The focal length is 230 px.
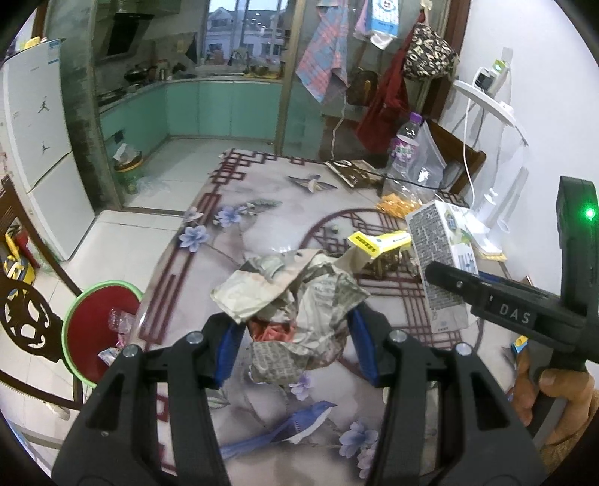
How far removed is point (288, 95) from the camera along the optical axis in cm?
94.2

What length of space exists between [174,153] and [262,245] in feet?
7.484

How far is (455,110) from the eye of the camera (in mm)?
759

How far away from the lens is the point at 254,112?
2.234m

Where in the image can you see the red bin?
(101, 329)

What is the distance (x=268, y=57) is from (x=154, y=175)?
1932mm

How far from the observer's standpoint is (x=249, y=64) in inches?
85.56

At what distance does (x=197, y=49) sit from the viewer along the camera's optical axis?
1.993 meters

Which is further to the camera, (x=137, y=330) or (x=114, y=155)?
(x=114, y=155)

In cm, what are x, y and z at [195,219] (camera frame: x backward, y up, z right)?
(-43.6, 3.1, -20.8)

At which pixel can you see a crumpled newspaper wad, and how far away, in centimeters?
(296, 295), 9.6 centimeters

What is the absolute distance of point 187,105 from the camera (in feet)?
6.897

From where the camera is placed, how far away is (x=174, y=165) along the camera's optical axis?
1921 millimetres

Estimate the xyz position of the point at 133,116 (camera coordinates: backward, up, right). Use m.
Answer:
(-1.519, 1.093, -1.525)

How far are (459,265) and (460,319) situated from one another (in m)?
0.043

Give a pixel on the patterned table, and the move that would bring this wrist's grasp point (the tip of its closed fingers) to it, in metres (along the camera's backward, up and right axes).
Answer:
[262, 209], offset (-0.359, 0.088, -0.076)

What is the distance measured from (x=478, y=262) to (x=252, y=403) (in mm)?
619

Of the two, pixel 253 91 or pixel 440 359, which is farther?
pixel 253 91

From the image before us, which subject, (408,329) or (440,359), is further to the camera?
(408,329)

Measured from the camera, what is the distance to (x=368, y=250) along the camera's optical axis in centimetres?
38.8
